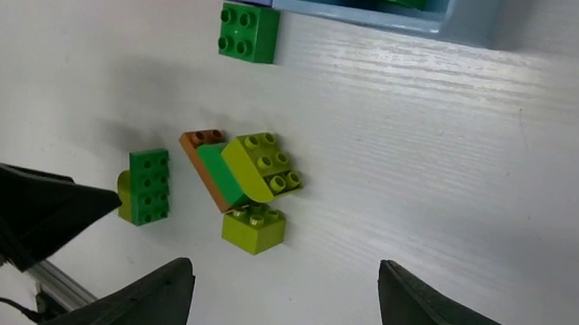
quick check: the green lego at x=250, y=28 left or right of the tool tip -> Left.
How far in front of the tool tip does the green lego at x=250, y=28 sit along the tool axis, ignoring sideways offset in m? -> 0.167 m.
